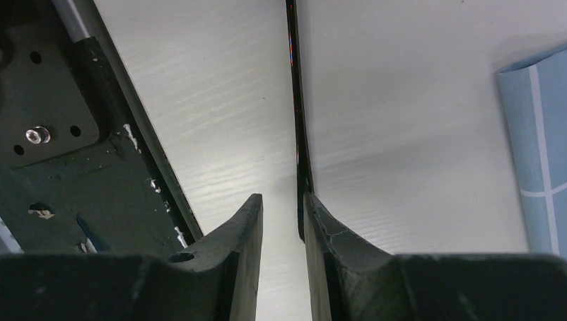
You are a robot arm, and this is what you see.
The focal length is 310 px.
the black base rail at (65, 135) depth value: 17.0 cm
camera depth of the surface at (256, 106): 16.2 cm
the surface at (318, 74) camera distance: 15.2 cm
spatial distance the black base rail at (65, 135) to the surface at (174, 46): 8.1 cm
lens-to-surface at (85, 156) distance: 18.1 cm
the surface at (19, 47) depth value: 15.6 cm
